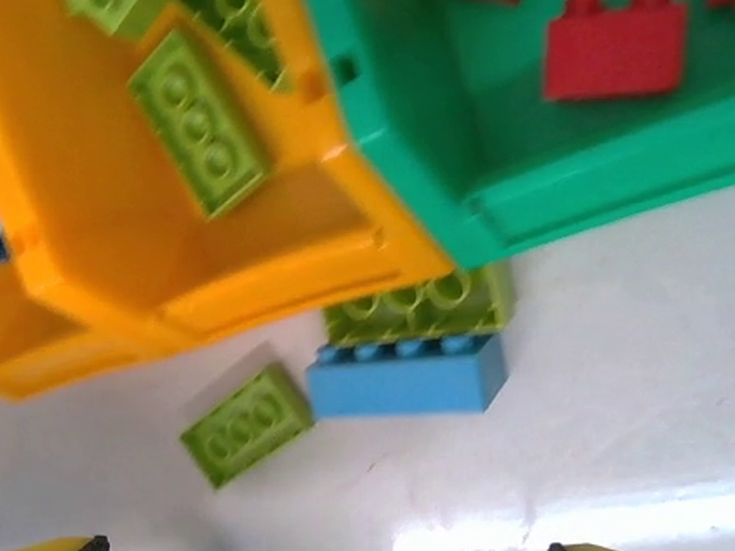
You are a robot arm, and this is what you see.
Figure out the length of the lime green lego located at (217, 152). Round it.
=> 7 cm
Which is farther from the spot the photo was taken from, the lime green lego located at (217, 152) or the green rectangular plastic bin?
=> the lime green lego
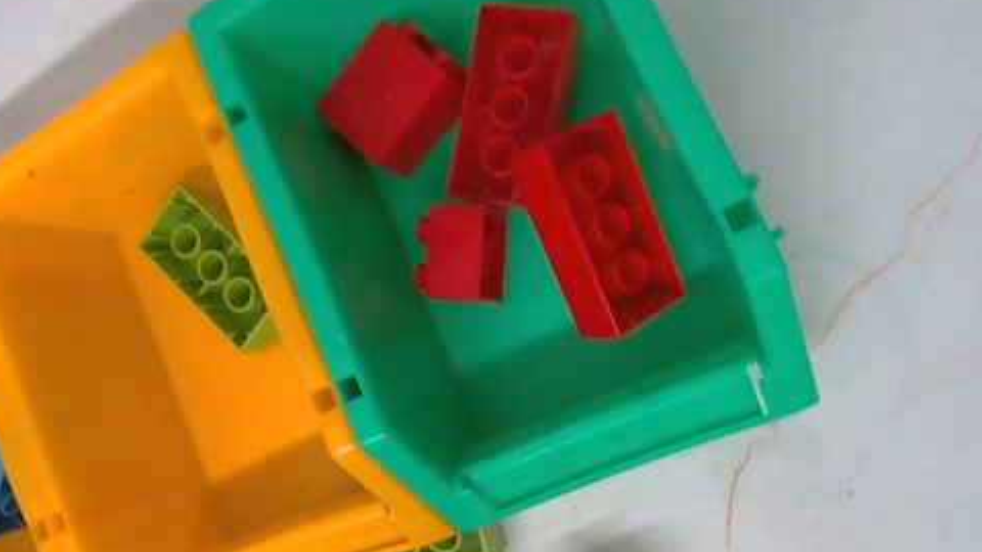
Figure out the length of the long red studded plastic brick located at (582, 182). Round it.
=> 6 cm
